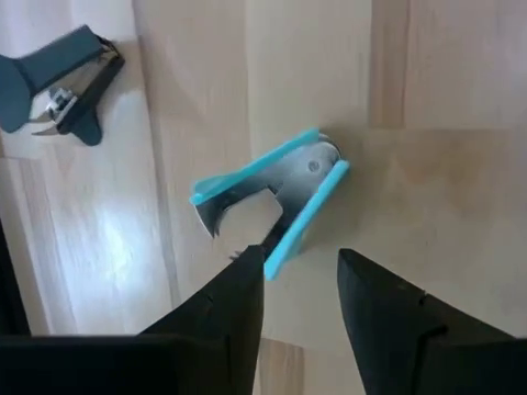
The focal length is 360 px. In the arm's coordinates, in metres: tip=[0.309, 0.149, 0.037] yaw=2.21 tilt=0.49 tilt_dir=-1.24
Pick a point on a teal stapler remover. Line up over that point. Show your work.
Teal stapler remover: pixel (301, 172)
Where the gripper would land: (330, 237)
Offset right in the picture ≈ -0.008 m
Offset up in the picture ≈ 0.026 m
Picture right, in the arm's axes = (cos(yaw), sin(yaw)) = (cos(2.21), sin(2.21)) = (-0.597, 0.803)
Picture up, in the arm's axes = (-sin(yaw), cos(yaw)) = (-0.803, -0.597)
Move = offset right * picture right + offset up * picture up = -0.008 * (-0.597, 0.803) + 0.026 * (-0.803, -0.597) = (-0.016, -0.022) m
New position = tip + move = (0.309, 0.149) + (-0.016, -0.022) = (0.293, 0.127) m
Length of the move = sqrt((-0.016)^2 + (-0.022)^2) = 0.027 m
Lined up already (within 0.02 m)? 0.027 >= 0.02, so no
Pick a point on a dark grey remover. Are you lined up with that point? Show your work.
Dark grey remover: pixel (62, 59)
Where the gripper would land: (330, 237)
Offset right in the picture ≈ -0.098 m
Offset up in the picture ≈ 0.066 m
Picture right, in the arm's axes = (cos(yaw), sin(yaw)) = (cos(2.21), sin(2.21)) = (-0.597, 0.803)
Picture up, in the arm's axes = (-sin(yaw), cos(yaw)) = (-0.803, -0.597)
Move = offset right * picture right + offset up * picture up = -0.098 * (-0.597, 0.803) + 0.066 * (-0.803, -0.597) = (0.006, -0.118) m
New position = tip + move = (0.309, 0.149) + (0.006, -0.118) = (0.315, 0.031) m
Length of the move = sqrt(0.006^2 + (-0.118)^2) = 0.118 m
Lined up (within 0.02 m)? 0.118 >= 0.02, so no
